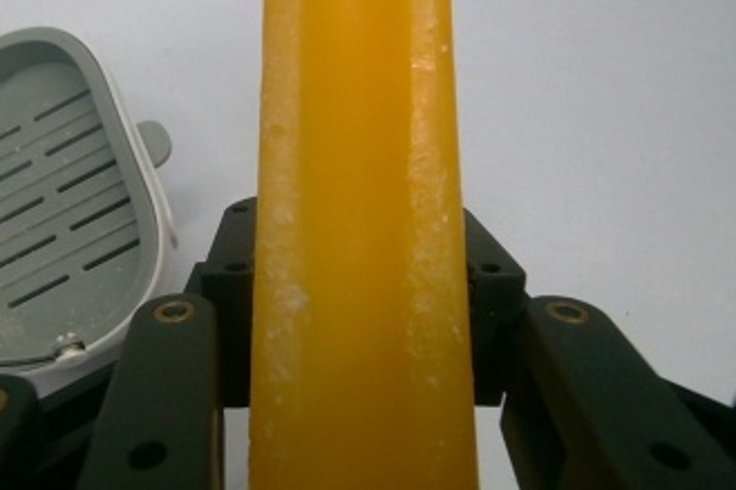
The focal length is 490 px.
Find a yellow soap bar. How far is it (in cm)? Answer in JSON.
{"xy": [361, 450], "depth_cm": 6.8}
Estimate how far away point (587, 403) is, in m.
0.06
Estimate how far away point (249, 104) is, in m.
0.24
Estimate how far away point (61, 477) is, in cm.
6.3
